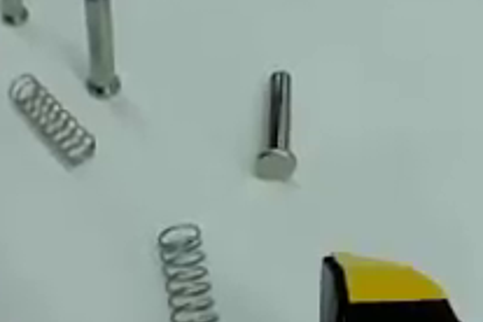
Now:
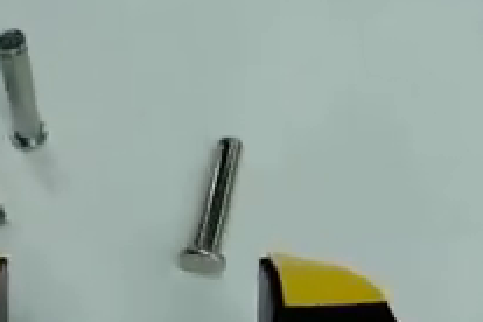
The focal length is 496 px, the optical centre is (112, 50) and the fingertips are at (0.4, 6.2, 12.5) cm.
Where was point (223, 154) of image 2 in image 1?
[276, 83]
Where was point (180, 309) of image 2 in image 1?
[259, 209]
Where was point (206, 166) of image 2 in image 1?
[262, 97]
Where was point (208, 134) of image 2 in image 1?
[260, 74]
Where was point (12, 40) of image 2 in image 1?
out of view
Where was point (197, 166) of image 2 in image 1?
[254, 98]
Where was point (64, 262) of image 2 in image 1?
[151, 181]
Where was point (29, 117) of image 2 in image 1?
[106, 68]
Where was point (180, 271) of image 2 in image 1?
[255, 179]
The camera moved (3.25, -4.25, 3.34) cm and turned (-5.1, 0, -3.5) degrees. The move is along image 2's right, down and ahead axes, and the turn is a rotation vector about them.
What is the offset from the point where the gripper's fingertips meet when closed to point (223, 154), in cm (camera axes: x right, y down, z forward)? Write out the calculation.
Same point in image 1: (276, 83)
Lens distortion: small
Corrected for the turn = (276, 83) rotated by (5.1, 0, 3.5) degrees = (275, 49)
Shift in y = 49 − 154 = -105 px
Pixels from centre = 49 − 50 = -1 px
Depth = (focal length × move down − pixels from centre × move ahead) / shift = (496 × (-4.25) − (-1) × 3.34) / (-105) = (-2108 − (-3.34)) / (-105) = -2104.66 / (-105) = 20.0 cm
Right of the camera ≈ 4.6 cm
Down from the camera ≈ 4.4 cm
Offset = (right, down, depth) − fingertips = (4.6, 4.4, 20.0) − (0.4, 6.2, 12.5) = (4.2, -1.8, 7.5) cm
Would closing now pinch that exact spot? no
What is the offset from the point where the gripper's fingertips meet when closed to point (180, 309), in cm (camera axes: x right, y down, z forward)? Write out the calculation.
Same point in image 1: (259, 209)
Lens distortion: too large to triangulate
Depth by eye ≈ 15.9 cm
Right of the camera ≈ 2.4 cm
Down from the camera ≈ 9.3 cm
Offset = (right, down, depth) − fingertips = (2.4, 9.3, 15.9) − (0.4, 6.2, 12.5) = (2.0, 3.1, 3.4) cm
Would closing now pinch that exact spot? no
